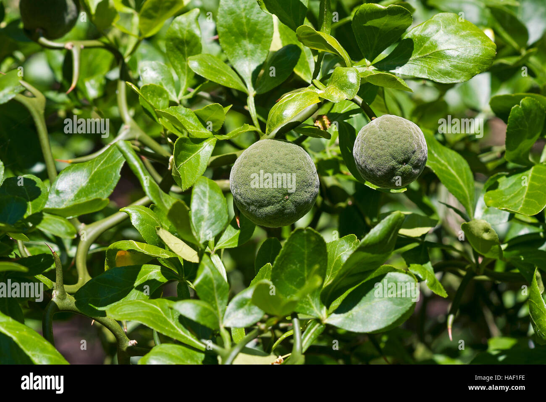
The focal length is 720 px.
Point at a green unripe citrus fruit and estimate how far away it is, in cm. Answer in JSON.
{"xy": [274, 183], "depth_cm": 30.3}
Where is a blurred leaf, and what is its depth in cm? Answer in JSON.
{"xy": [379, 27], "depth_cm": 32.1}
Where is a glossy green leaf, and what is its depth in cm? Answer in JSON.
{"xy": [442, 51], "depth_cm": 32.6}
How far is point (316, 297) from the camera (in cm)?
30.1
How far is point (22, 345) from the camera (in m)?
0.288
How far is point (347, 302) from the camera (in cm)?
30.1
